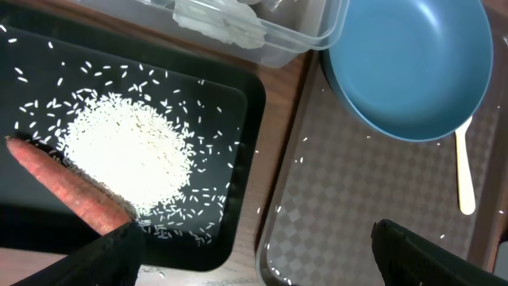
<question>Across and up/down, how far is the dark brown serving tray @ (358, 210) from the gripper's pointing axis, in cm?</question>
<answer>right 12.1 cm, down 13.4 cm</answer>
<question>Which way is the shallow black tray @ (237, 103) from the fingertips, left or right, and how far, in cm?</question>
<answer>left 1.9 cm</answer>
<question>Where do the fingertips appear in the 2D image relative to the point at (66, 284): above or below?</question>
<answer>above</answer>
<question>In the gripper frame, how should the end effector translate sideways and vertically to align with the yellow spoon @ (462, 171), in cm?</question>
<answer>right 27.1 cm, down 10.8 cm</answer>
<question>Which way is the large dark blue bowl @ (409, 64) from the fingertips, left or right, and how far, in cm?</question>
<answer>right 19.1 cm</answer>
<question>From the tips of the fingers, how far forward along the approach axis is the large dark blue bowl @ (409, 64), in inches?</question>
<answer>approx. 10.2 in</answer>
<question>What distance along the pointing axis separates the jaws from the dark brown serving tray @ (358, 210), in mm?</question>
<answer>approx. 168 mm</answer>
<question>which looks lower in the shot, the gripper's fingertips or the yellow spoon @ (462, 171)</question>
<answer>the gripper's fingertips</answer>
